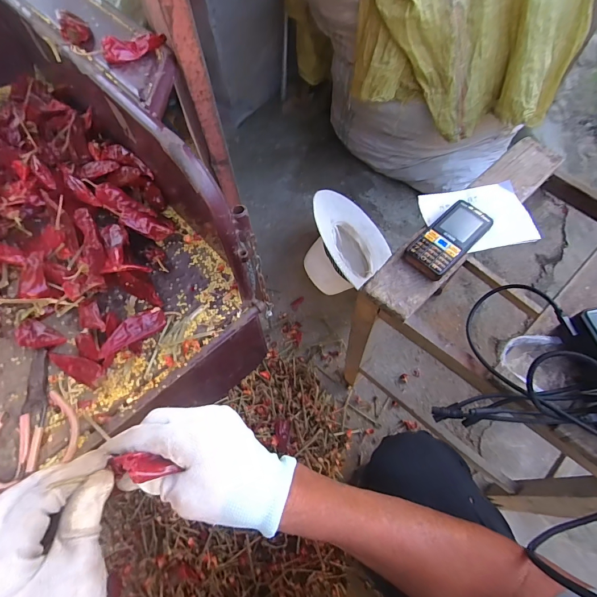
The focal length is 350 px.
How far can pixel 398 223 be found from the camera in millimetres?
1048

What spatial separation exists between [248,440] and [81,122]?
57.6 cm

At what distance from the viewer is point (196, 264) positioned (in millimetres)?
523

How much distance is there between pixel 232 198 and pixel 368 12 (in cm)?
47.0

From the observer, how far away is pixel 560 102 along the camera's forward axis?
1164 millimetres

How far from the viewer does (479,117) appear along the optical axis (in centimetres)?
79.3

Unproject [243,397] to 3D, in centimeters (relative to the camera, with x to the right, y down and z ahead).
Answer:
(-11.7, 20.9, 73.3)

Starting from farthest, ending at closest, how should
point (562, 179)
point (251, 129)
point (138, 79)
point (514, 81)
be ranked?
point (251, 129), point (514, 81), point (562, 179), point (138, 79)

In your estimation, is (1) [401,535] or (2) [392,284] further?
(2) [392,284]

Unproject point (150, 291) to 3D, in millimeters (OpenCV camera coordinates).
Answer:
(-207, -9, 487)

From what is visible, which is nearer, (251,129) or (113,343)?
(113,343)

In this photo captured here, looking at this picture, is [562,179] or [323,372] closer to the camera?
[562,179]

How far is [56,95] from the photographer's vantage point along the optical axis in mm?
628

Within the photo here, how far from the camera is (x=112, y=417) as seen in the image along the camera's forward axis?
0.432m

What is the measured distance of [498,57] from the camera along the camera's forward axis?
69.0 cm

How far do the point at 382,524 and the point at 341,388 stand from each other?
1.792 ft

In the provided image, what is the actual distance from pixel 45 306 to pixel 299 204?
2.477ft

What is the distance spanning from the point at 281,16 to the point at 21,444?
1314 mm

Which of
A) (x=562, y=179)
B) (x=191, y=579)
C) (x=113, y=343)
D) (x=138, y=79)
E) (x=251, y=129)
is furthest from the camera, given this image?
(x=251, y=129)

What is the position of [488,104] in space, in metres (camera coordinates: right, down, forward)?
(0.422, -0.432, 0.773)

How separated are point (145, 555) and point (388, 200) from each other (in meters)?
1.059

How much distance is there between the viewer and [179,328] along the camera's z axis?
475 mm

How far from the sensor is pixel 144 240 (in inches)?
21.10
